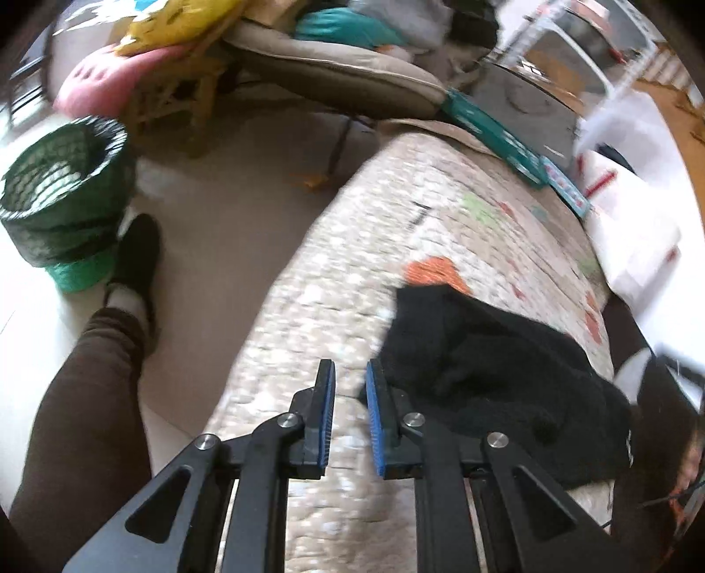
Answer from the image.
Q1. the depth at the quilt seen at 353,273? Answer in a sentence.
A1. It's about 21 centimeters away.

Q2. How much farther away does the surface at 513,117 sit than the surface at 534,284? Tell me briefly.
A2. By about 26 centimeters.

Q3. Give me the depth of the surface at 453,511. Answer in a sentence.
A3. It's roughly 4 centimeters from the lens.

